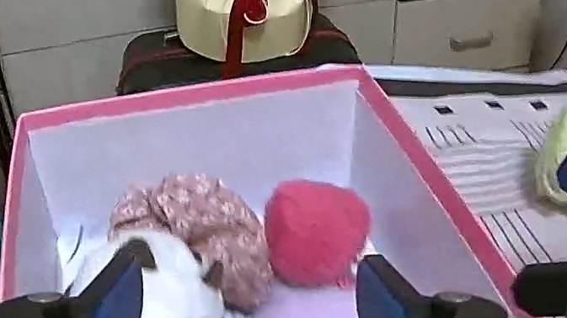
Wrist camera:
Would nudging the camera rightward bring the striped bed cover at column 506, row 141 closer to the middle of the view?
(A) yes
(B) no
A
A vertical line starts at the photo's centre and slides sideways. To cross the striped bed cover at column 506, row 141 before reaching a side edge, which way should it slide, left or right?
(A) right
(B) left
A
